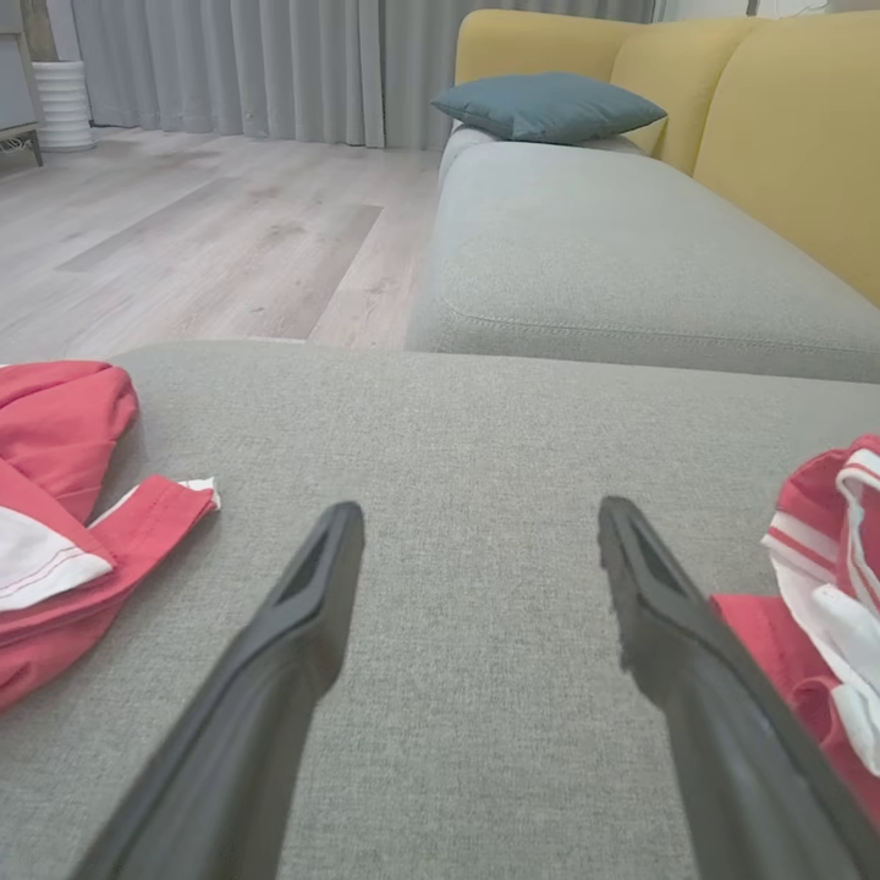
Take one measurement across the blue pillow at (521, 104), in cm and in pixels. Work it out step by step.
Physical size ~ 64.7 cm
Endpoints: (435, 98), (665, 116)
Size in pixels = sqrt((665 - 435)**2 + (116 - 98)**2) = 231 px
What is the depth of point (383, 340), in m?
1.319
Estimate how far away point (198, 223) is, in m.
1.918
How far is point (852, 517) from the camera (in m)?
0.195
